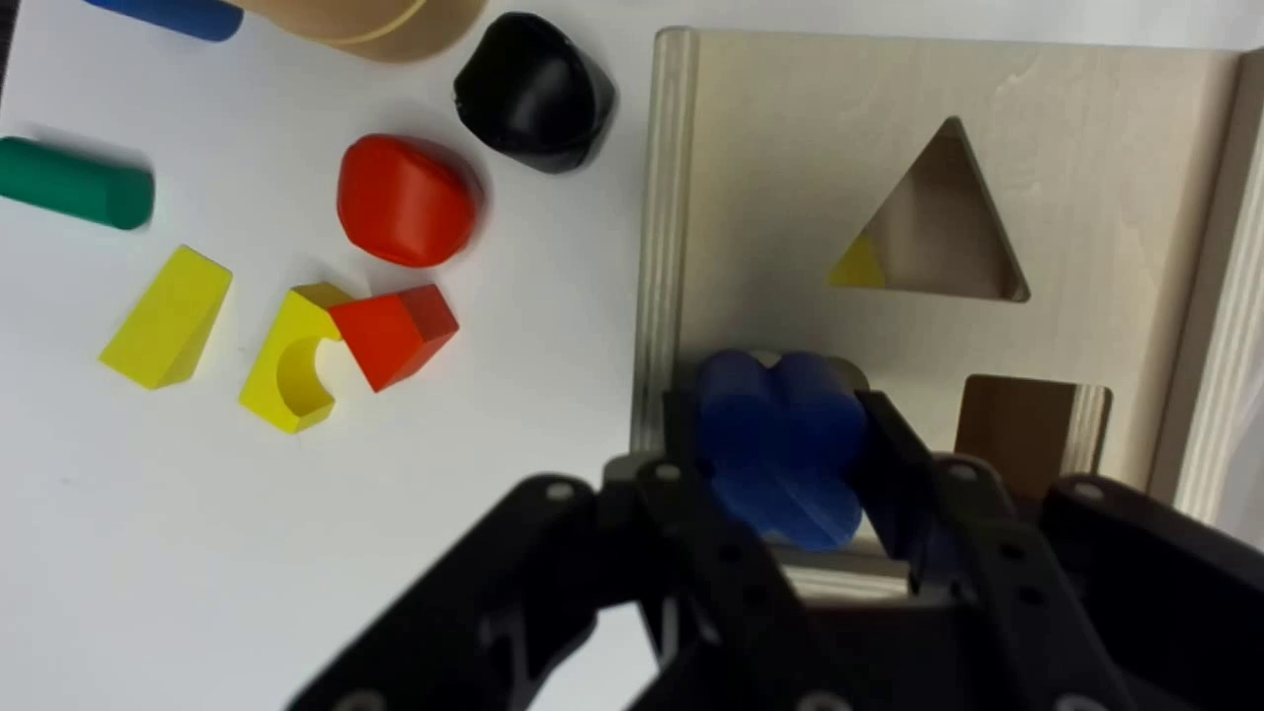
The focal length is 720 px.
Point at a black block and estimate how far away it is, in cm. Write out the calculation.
Location: (533, 94)
Opposite edges: (473, 54), (602, 138)
Size in pixels = √((602 − 473)² + (138 − 54)²) = 154 px
True size ≈ 5.6 cm
Distance = focal length × true size ÷ size in pixels = 720 × 5.6 ÷ 154 = 26.2 cm
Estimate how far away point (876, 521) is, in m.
0.15
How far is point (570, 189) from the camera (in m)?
0.32
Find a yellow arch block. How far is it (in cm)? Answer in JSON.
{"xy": [287, 366], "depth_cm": 32.7}
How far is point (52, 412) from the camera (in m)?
0.38
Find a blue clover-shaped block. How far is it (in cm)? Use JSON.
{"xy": [780, 474], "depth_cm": 15.3}
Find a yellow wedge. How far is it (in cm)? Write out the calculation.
Location: (169, 316)
Opposite edges: (135, 382), (211, 261)
Size in pixels = √((211 − 135)² + (382 − 261)²) = 143 px
True size ≈ 6.5 cm
Distance = focal length × true size ÷ size in pixels = 720 × 6.5 ÷ 143 = 32.7 cm
